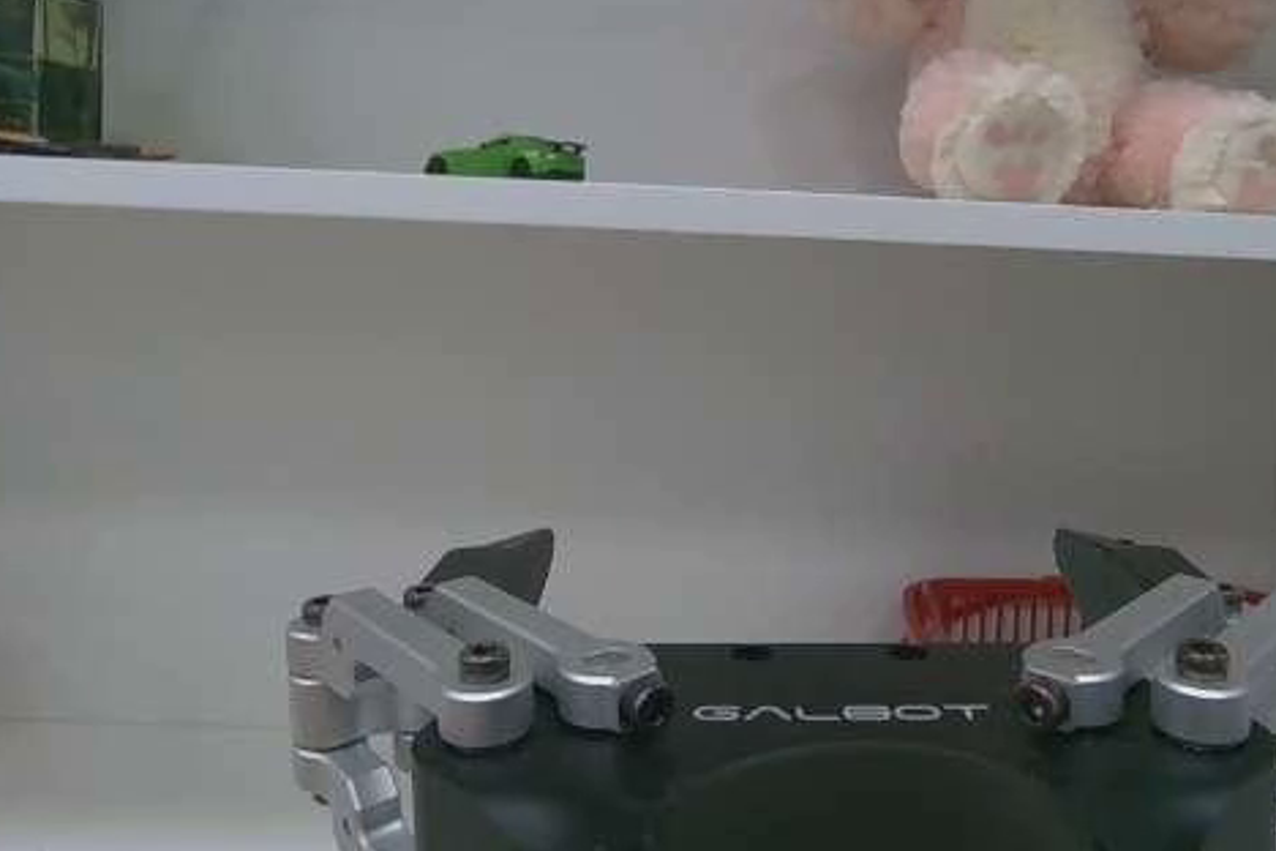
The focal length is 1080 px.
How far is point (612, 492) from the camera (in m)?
0.679
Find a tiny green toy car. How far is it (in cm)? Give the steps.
Position in the image: (513, 154)
Endpoints: (435, 153), (585, 159)
Size in pixels = √((585 − 435)² + (159 − 153)²) = 150 px
True size ≈ 7.4 cm
Depth = focal length × true size ÷ size in pixels = 1080 × 7.4 ÷ 150 = 53.3 cm
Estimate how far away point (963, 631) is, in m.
0.670
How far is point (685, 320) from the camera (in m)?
0.674
